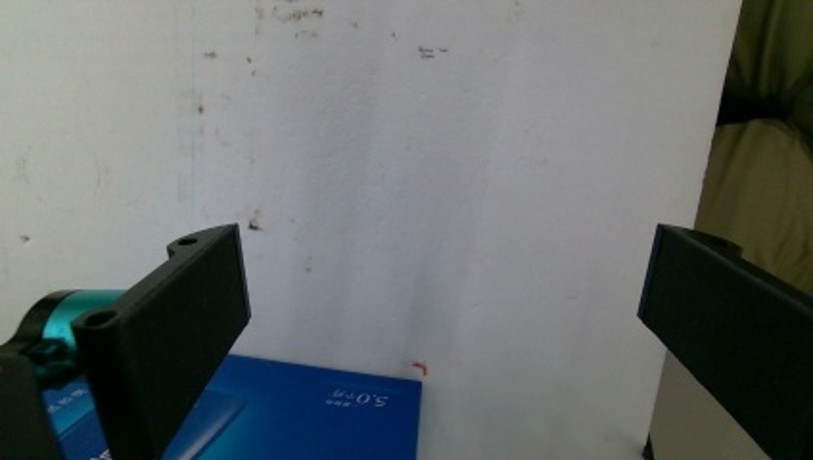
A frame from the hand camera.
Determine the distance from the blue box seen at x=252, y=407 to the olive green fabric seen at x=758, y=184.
434 millimeters

